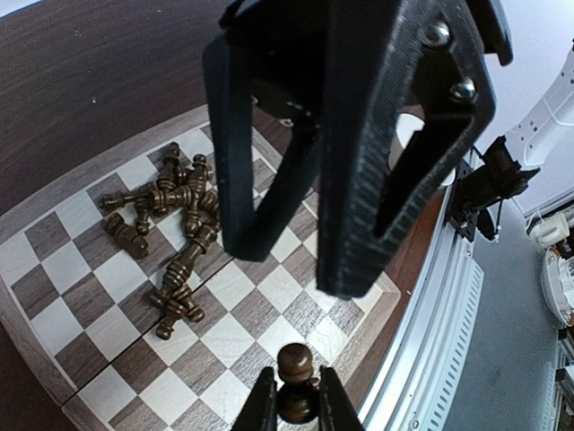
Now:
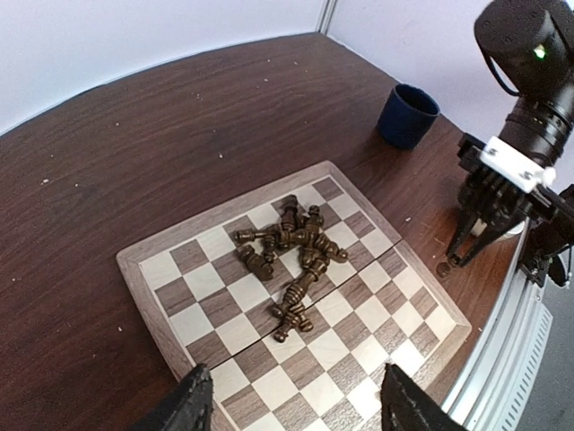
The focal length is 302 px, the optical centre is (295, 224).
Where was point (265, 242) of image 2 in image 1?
[136, 208]
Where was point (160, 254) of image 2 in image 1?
[15, 237]
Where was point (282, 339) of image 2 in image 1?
[166, 336]
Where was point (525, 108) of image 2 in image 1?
moved
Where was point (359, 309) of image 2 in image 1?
[262, 284]
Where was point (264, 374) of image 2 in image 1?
[152, 382]
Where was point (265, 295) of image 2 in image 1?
[142, 278]
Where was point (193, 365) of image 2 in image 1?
[66, 379]
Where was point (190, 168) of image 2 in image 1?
[57, 119]
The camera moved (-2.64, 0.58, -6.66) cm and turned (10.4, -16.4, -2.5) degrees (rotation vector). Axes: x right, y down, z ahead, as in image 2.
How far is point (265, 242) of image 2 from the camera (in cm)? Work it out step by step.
In image 1: (136, 208)
Lens distortion: too large to triangulate
Estimated depth ~ 29.7 cm
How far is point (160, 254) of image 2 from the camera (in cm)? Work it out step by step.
In image 1: (15, 237)
Lens distortion: too large to triangulate
Estimated depth ~ 27.4 cm
